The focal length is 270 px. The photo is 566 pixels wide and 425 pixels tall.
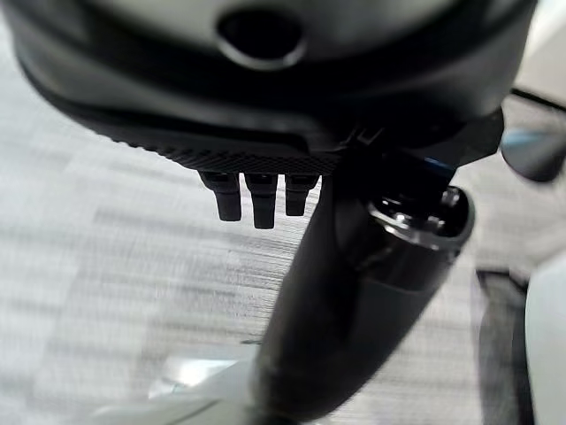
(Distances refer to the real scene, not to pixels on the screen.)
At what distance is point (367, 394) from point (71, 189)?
715 millimetres

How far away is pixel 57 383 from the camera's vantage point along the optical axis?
44.9 cm

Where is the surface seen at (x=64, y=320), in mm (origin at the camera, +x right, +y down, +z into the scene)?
(-411, 173, 480)

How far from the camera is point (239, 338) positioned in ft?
1.659

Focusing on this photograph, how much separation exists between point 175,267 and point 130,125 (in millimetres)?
525

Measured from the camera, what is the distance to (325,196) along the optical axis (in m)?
0.083

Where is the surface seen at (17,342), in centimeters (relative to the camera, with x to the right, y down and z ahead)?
(-48.0, 20.5, 46.0)

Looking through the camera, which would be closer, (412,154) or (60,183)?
(412,154)

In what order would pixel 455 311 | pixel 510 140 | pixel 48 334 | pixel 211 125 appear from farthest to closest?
pixel 510 140
pixel 455 311
pixel 48 334
pixel 211 125

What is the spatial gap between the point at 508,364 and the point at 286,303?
0.693 metres

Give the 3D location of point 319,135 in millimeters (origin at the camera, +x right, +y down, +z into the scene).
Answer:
(6, -21, 64)

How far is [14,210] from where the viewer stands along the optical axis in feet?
1.742

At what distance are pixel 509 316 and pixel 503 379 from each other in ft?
0.429

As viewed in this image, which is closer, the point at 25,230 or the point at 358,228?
the point at 358,228

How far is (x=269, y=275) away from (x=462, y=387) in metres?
0.440

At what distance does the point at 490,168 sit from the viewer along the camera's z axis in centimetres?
72.7

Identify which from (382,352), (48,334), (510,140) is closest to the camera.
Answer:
(382,352)

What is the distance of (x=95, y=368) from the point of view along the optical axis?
1.519ft

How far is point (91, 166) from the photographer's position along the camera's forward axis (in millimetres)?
579

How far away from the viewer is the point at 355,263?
0.249 ft

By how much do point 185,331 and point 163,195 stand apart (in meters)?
0.283

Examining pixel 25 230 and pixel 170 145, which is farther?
pixel 25 230

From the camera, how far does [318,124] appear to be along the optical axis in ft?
0.200
